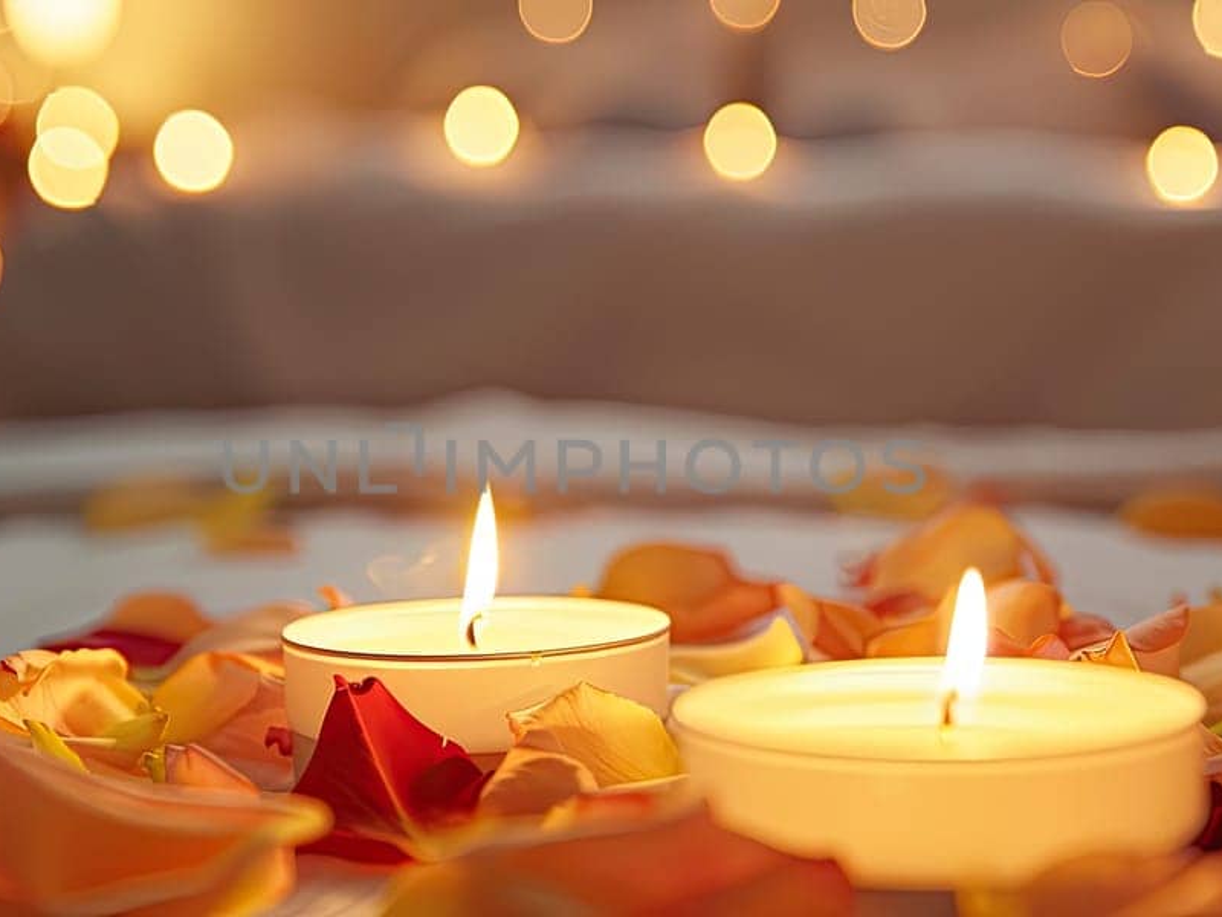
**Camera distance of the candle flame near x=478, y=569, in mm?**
around 378 millimetres

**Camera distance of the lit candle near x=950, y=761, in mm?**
around 276 millimetres

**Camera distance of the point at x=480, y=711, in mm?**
around 339 millimetres

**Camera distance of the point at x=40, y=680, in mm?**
around 360 millimetres

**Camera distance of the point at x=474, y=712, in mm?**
around 338 millimetres

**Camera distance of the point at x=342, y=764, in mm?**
around 317 millimetres

